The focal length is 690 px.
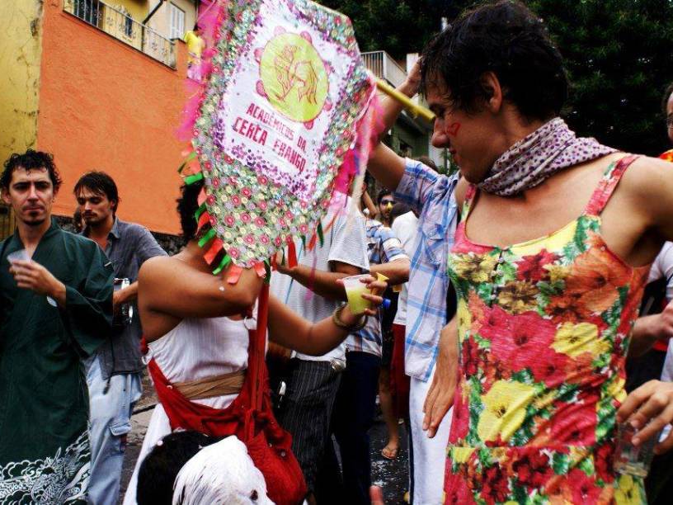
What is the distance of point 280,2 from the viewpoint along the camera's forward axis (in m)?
2.13

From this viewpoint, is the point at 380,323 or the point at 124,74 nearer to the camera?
the point at 380,323

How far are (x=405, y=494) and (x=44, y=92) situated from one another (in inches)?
410

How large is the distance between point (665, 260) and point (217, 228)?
1.44 metres

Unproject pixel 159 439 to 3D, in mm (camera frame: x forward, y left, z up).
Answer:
(2036, 521, -550)

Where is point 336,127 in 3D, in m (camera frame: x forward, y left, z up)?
(2.22, 0.00, 0.40)

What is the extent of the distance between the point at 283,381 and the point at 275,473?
1.44 meters

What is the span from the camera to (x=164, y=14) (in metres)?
18.9

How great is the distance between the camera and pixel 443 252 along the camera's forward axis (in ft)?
8.71

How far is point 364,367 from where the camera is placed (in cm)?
412

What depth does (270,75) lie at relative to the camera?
212cm

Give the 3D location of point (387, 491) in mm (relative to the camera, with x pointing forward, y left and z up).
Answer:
(4995, -364, -1715)

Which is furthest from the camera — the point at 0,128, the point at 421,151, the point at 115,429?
the point at 421,151

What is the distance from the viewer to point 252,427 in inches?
89.8

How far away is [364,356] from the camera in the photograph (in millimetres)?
4140

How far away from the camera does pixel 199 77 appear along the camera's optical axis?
208cm

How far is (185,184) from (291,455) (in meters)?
1.00

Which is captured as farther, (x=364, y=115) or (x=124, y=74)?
(x=124, y=74)

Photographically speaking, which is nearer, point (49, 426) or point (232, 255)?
point (232, 255)

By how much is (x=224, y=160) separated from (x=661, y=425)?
1365mm

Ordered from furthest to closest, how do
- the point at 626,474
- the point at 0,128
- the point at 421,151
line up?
1. the point at 421,151
2. the point at 0,128
3. the point at 626,474

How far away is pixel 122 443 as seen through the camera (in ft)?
14.2

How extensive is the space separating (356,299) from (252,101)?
79 centimetres
